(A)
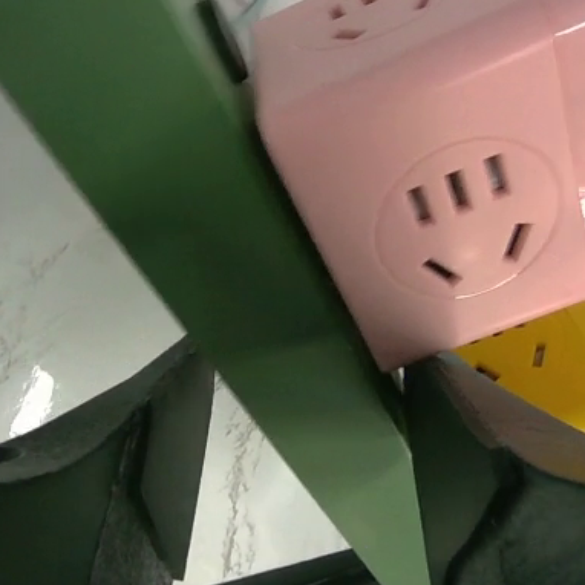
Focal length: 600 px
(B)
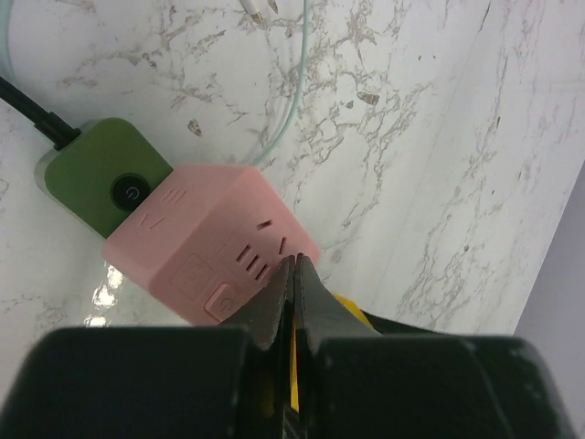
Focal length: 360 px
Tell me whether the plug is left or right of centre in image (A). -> right
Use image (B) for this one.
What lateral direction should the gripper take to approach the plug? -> left
